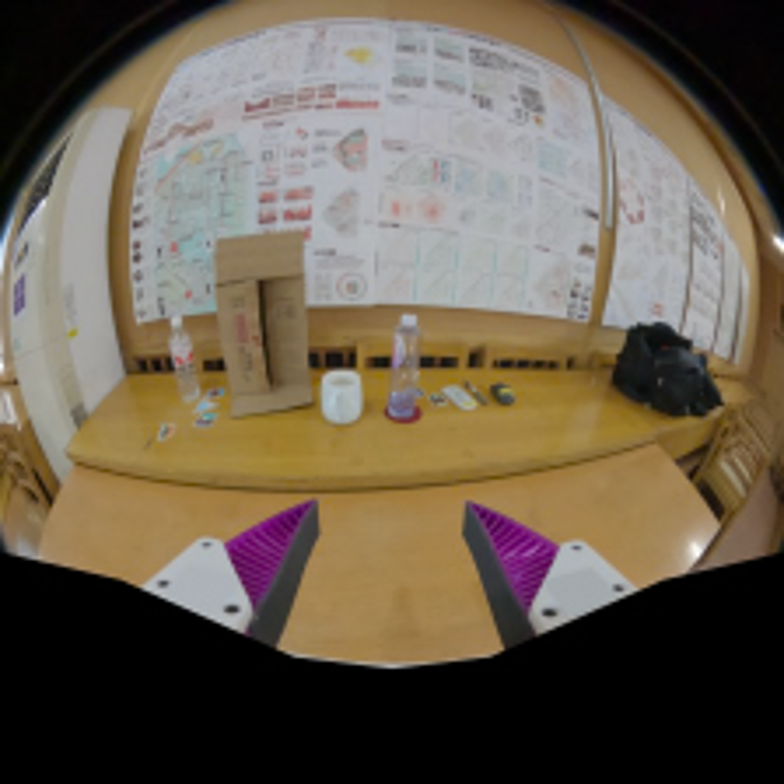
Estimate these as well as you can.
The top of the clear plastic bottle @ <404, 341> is 276mm above the tabletop.
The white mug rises 144mm from the tabletop.
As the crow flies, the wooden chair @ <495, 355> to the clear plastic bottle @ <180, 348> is 955mm.
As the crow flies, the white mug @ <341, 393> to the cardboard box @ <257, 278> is 333mm.
